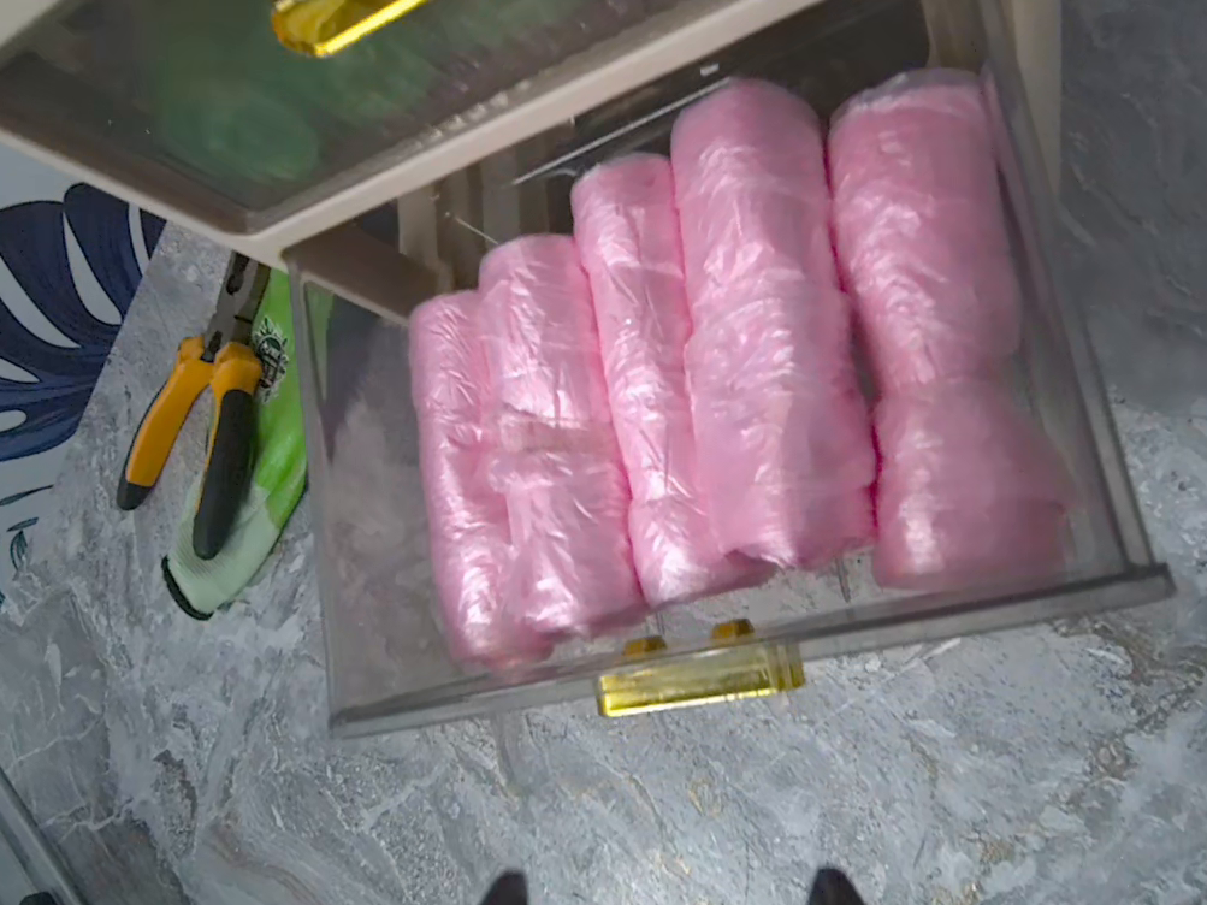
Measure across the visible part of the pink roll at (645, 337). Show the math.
True span ≈ 10.1 cm
Edges: (606, 164), (703, 594)
Span in the image = √((703 - 606)² + (594 - 164)²) = 441 px
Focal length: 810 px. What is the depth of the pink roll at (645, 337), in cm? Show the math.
Depth = focal length × true span / span in the image = 810 × 10.1 / 441 = 18.6 cm
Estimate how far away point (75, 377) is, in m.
0.55
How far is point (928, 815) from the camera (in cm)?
26.5
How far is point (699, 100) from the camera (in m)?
0.19
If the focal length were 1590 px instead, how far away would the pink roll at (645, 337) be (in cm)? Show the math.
Depth = focal length × true span / span in the image = 1590 × 10.1 / 441 = 36.4 cm
